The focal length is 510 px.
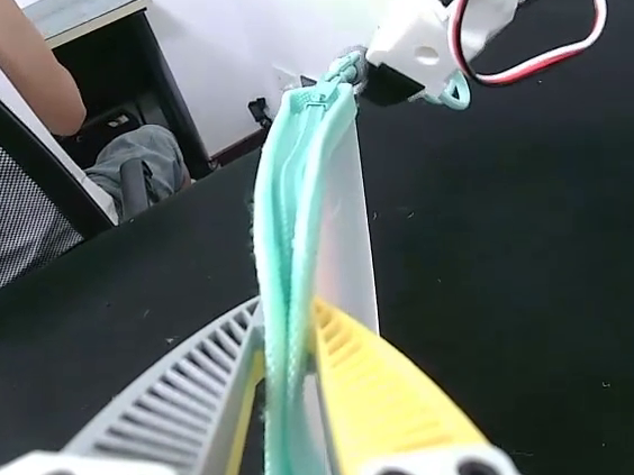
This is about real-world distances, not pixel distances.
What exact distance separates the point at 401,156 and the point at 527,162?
0.346 ft

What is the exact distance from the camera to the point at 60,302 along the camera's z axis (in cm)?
44.6

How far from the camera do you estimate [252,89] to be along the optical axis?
185.3 cm

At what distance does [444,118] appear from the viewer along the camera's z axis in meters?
0.494

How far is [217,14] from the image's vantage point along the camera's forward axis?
1.644 meters

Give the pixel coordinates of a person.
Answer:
(11,76)

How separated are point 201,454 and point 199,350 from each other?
2.8 cm

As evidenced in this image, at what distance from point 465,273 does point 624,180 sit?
14.3 cm

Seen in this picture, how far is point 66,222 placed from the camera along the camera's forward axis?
26.63 inches

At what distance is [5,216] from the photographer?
0.628 m

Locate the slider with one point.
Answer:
(317,97)

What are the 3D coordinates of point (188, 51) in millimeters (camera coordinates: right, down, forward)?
(-424, -615, 1665)

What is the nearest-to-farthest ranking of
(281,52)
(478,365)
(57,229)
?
(478,365)
(57,229)
(281,52)

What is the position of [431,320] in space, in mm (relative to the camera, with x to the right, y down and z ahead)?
(75, 55, 342)

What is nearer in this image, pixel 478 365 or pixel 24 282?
pixel 478 365

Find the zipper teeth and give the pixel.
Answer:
(287, 224)

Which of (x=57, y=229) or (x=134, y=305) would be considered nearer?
(x=134, y=305)

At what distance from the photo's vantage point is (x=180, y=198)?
50.8 centimetres

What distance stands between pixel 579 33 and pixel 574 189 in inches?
10.54

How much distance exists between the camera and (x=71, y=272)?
47.1cm
